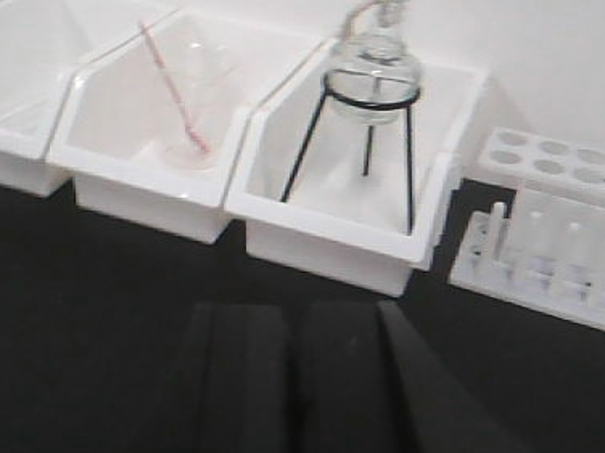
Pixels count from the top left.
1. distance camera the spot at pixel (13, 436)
488 millimetres
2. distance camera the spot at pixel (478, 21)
706 millimetres
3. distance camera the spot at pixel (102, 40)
846 millimetres
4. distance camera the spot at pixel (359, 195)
748 millimetres
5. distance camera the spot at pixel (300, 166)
731 millimetres
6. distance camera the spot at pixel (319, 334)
108 millimetres
